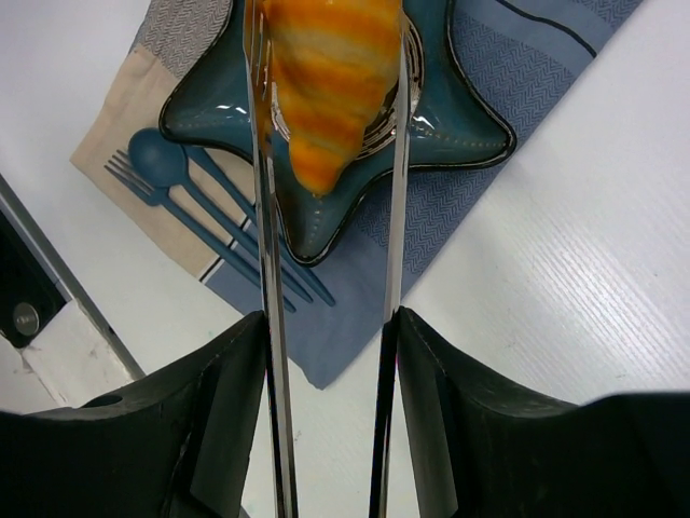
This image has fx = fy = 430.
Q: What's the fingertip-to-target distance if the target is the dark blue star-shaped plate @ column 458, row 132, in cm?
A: I estimate 14.1 centimeters.
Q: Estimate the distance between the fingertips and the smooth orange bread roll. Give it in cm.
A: About 13.5 centimeters straight-line.
